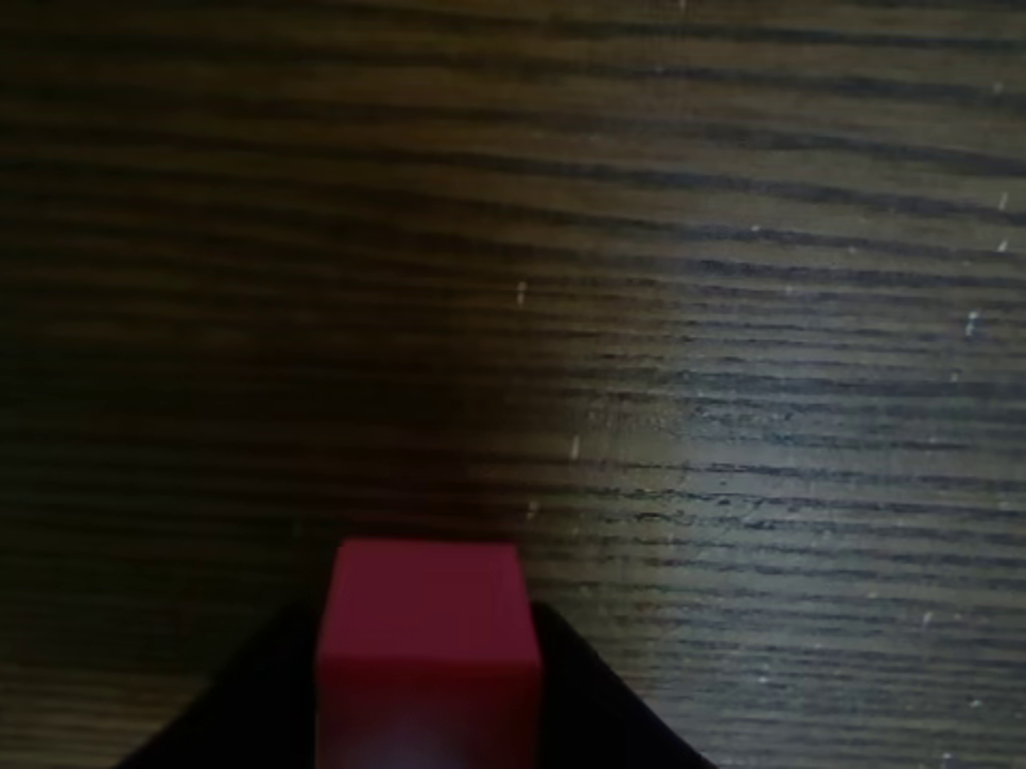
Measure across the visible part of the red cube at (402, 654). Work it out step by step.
Actual size ≈ 2.5 cm
Opposite edges: (319, 654), (539, 654)
Size in the image = 539 − 319 = 220 px
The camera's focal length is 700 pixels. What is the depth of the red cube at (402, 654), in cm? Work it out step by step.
Distance = focal length × actual size ÷ size in the image = 700 × 2.5 ÷ 220 = 8.0 cm
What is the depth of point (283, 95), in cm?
8.8
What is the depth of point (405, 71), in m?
0.09
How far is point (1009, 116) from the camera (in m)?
0.09
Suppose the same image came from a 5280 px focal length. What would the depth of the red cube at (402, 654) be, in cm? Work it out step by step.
Distance = focal length × actual size ÷ size in the image = 5280 × 2.5 ÷ 220 = 60.0 cm
